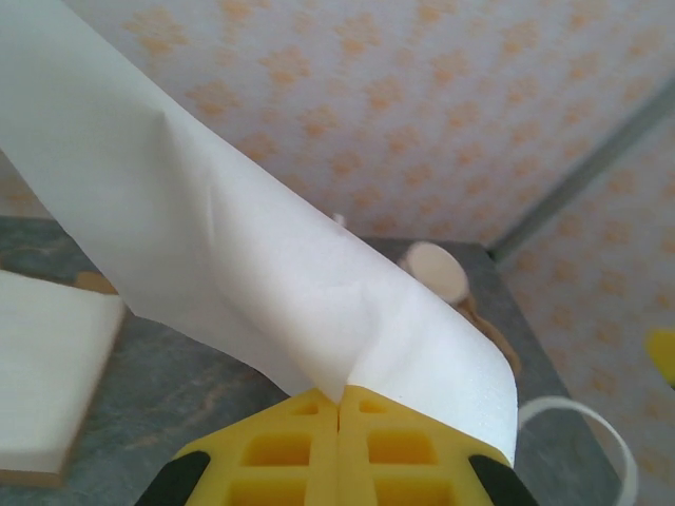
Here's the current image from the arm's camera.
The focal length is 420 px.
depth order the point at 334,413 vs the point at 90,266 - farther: The point at 90,266.
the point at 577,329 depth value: 82.2 cm.
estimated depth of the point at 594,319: 79.3 cm.
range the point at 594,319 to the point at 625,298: 7.2 cm.
